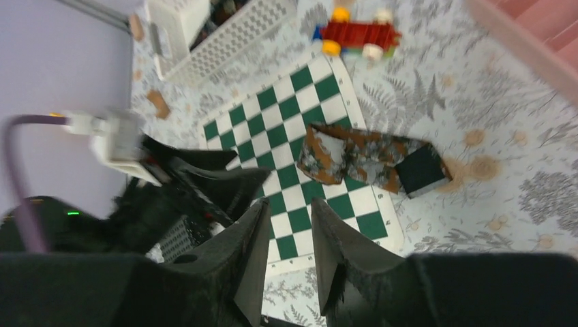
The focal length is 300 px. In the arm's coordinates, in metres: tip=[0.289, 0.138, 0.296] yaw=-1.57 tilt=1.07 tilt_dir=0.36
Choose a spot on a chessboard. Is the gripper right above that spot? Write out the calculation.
Chessboard: pixel (257, 125)
Going straight down, the gripper lands at: (407, 196)
Gap right in the picture ≈ -0.256 m
Gap up in the picture ≈ 0.128 m
Picture right, in the arm's axes = (cos(yaw), sin(yaw)) = (cos(-1.57), sin(-1.57)) = (0.001, -1.000)
Picture up, in the arm's axes = (-sin(yaw), cos(yaw)) = (1.000, 0.001)
Move = gap right × picture right + gap up × picture up = -0.256 × (0.001, -1.000) + 0.128 × (1.000, 0.001) = (0.128, 0.256) m
Goal = tip + move = (0.289, 0.138) + (0.128, 0.256) = (0.417, 0.394) m
Distance to move = √(0.128² + 0.256²) = 0.286 m
Lined up (within 0.02 m)? 0.286 ≥ 0.02, so no
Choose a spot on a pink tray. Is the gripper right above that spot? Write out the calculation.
Pink tray: pixel (544, 16)
Going straight down, the gripper lands at: (407, 196)
Gap right in the picture ≈ 0.152 m
Gap up in the picture ≈ 0.202 m
Picture right, in the arm's axes = (cos(yaw), sin(yaw)) = (cos(-1.57), sin(-1.57)) = (0.001, -1.000)
Picture up, in the arm's axes = (-sin(yaw), cos(yaw)) = (1.000, 0.001)
Move = gap right × picture right + gap up × picture up = 0.152 × (0.001, -1.000) + 0.202 × (1.000, 0.001) = (0.202, -0.152) m
Goal = tip + move = (0.289, 0.138) + (0.202, -0.152) = (0.491, -0.014) m
Distance to move = √(0.202² + (-0.152)²) = 0.253 m
Lined up (within 0.02 m)? 0.253 ≥ 0.02, so no
